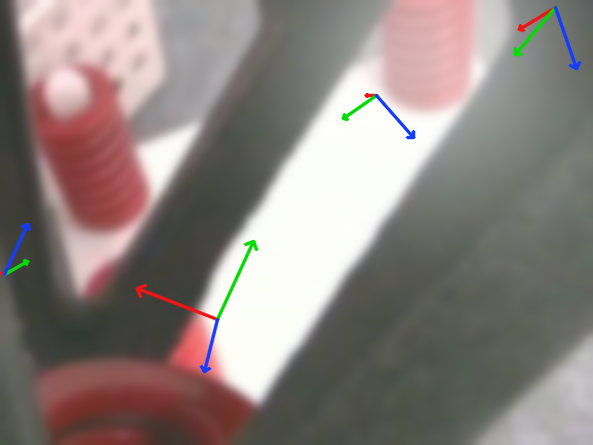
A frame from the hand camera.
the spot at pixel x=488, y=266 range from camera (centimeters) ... 4.9
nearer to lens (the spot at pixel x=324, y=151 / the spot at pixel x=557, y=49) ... spot at pixel x=557, y=49
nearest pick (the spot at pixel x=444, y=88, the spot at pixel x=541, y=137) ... spot at pixel x=541, y=137
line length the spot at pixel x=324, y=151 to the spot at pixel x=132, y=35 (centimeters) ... 8.7
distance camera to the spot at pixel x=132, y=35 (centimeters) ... 34.1
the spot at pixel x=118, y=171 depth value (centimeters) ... 29.9
